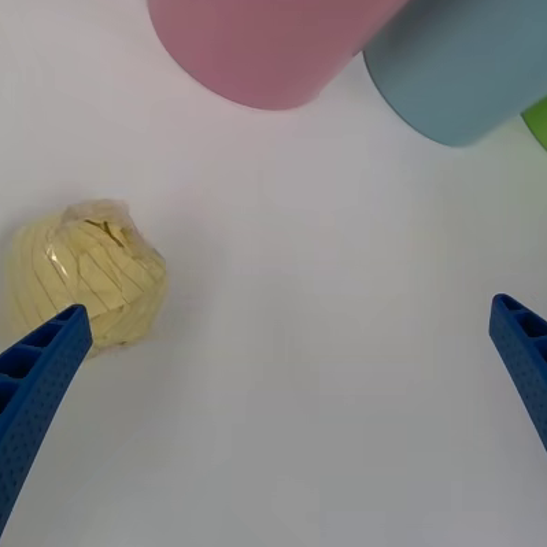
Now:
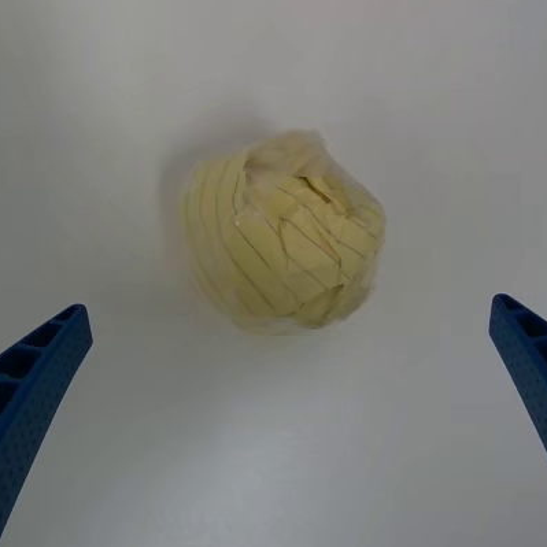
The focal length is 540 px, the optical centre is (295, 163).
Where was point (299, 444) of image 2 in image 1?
[71, 476]
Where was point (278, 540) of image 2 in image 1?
out of view
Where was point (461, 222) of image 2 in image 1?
[249, 311]
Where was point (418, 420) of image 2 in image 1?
[187, 470]
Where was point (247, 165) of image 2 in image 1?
[64, 214]
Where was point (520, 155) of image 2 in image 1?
[305, 268]
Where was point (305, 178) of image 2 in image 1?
[106, 227]
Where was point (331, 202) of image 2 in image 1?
[123, 246]
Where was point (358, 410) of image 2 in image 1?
[132, 453]
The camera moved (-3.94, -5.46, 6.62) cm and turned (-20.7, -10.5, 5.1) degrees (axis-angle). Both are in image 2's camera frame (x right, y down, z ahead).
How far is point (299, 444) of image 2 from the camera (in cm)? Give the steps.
In image 1: (71, 476)
Lens distortion: small
Corrected for the turn = (71, 476) rotated by (20.7, 10.5, -5.1) degrees = (216, 255)
Disparity in y = 255 - 444 = -189 px
Pixels from centre = 255 - 163 = 92 px
Depth = (focal length · move down - pixels from centre · move ahead) / disparity = (540 · (-5.46) - 92 · 6.62) / (-189) = (-2948.4 - 609.04) / (-189) = -3557.44 / (-189) = 18.8 cm
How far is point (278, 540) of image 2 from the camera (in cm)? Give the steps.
In image 1: out of view, so can't triangulate
Depth by eye ≈ 17.9 cm
